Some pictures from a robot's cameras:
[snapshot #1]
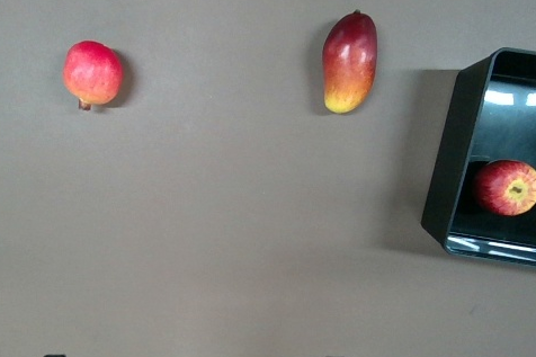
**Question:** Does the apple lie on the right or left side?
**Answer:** right

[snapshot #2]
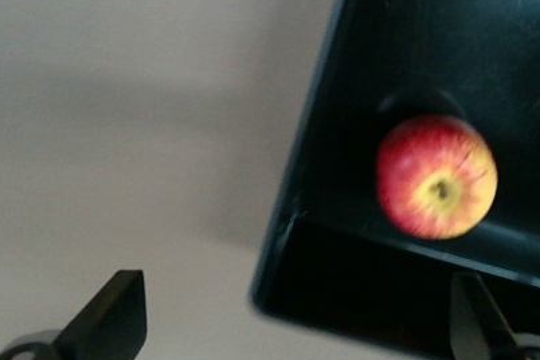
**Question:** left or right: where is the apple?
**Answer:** right

